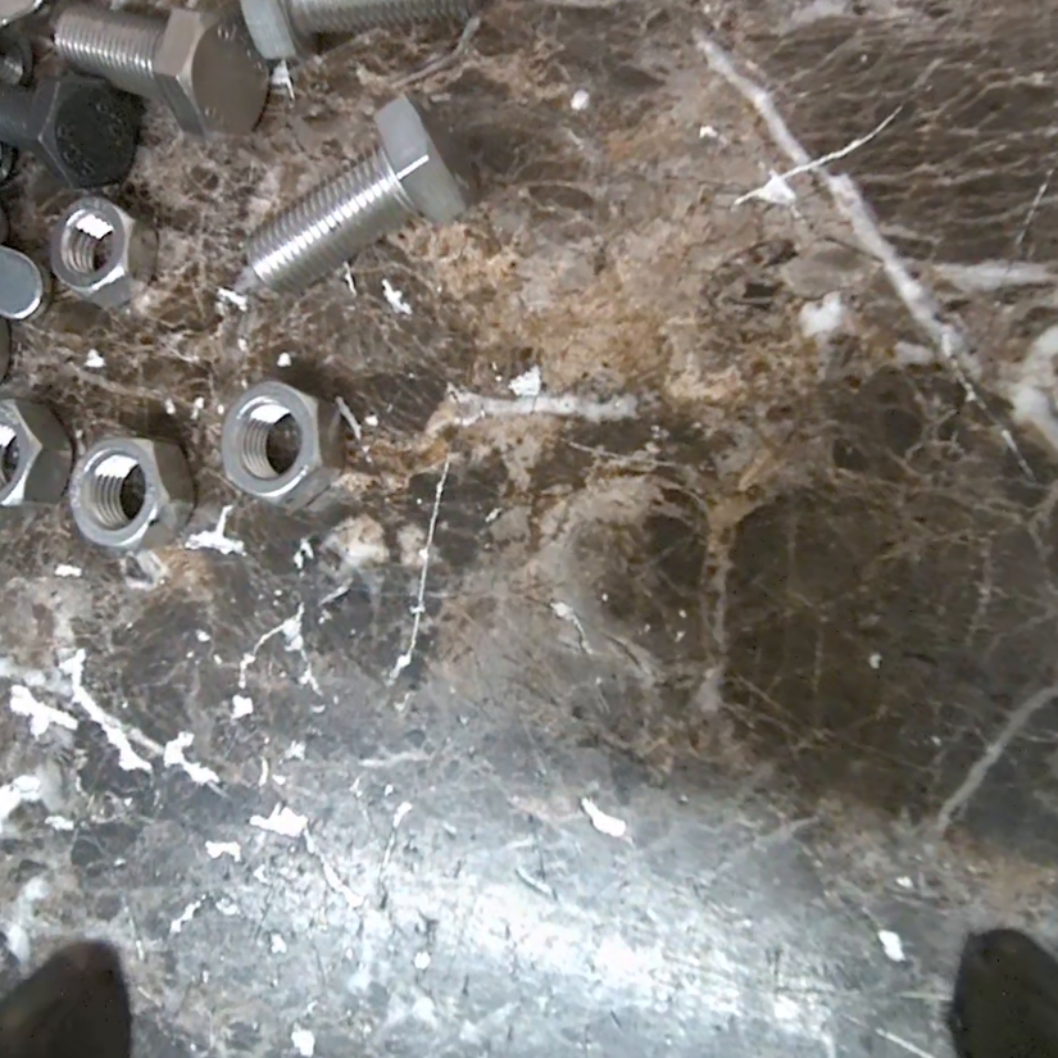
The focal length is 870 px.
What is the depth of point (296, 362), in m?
0.200
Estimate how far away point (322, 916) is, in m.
0.191
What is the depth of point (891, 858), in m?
0.165
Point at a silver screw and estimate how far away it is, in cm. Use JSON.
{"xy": [405, 185], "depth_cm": 17.3}
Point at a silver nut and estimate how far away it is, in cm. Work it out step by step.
Pixel: (131, 494)
Endpoints: (69, 493), (193, 493)
Apparent size = 193 − 69 = 124 px
True size ≈ 2.9 cm
Depth = focal length × true size / apparent size = 870 × 2.9 / 124 = 20.3 cm
